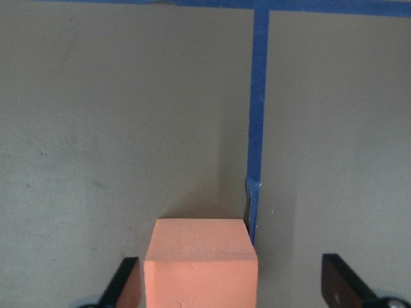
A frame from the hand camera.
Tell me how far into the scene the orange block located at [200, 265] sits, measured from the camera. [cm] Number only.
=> 15.3
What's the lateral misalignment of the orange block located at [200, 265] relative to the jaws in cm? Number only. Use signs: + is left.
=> 1.5
